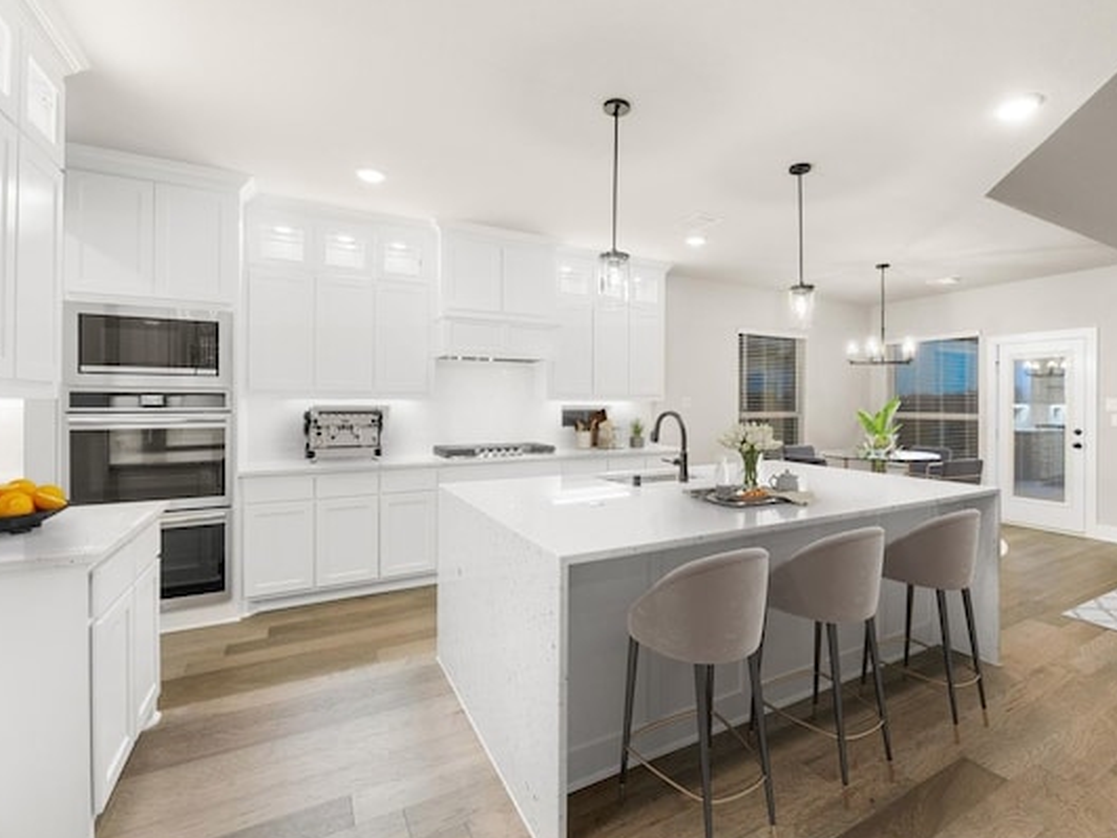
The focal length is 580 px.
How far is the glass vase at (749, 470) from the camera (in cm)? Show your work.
Opposite edges: (750, 449), (754, 489)
True size ≈ 17.7 cm
Apparent size = √((754 - 750)² + (489 - 449)²) = 40 px
Depth = focal length · true size / apparent size = 580 · 17.7 / 40 = 256.6 cm
